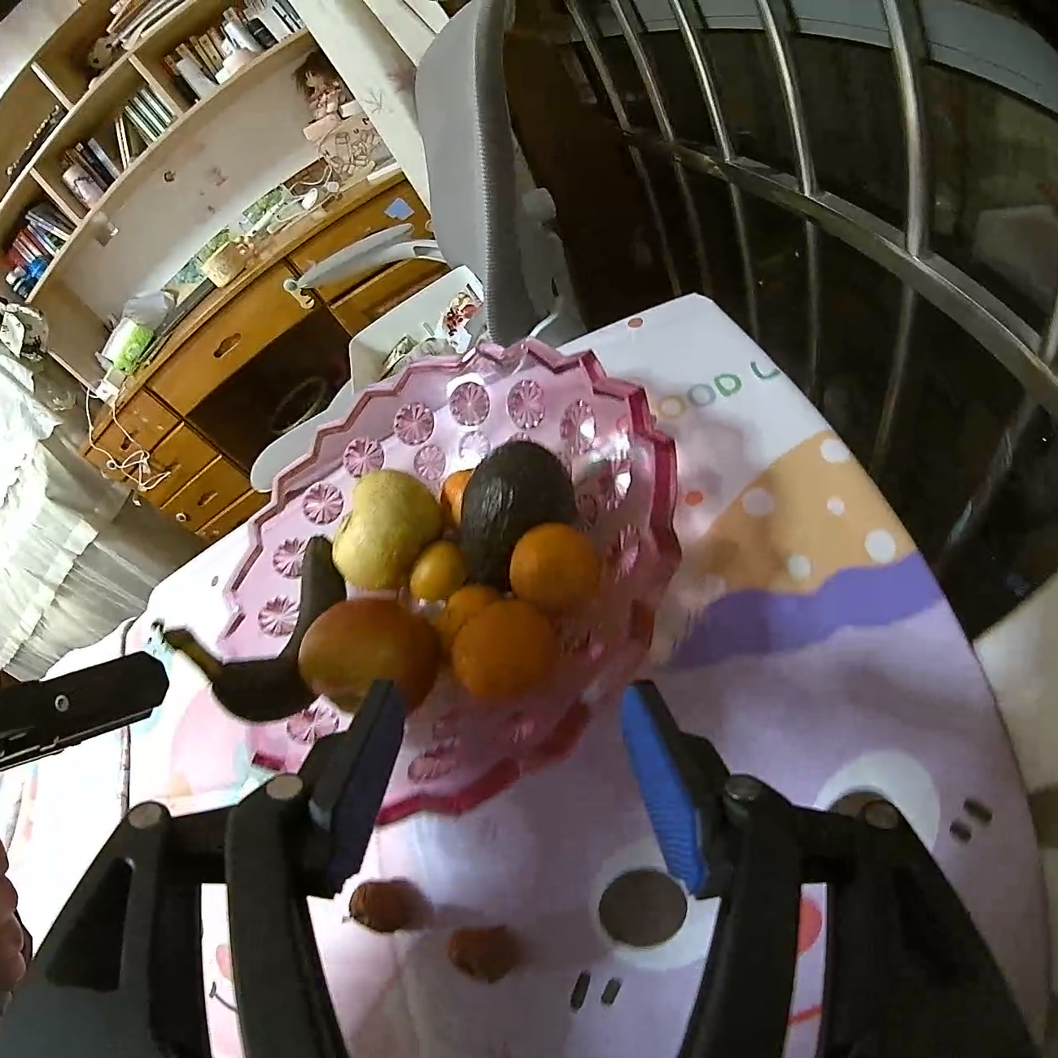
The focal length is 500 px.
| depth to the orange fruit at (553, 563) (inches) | 8.3 |
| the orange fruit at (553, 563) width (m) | 0.039 |
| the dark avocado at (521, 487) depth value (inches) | 9.2 |
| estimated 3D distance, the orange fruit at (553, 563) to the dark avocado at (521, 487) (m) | 0.043 |
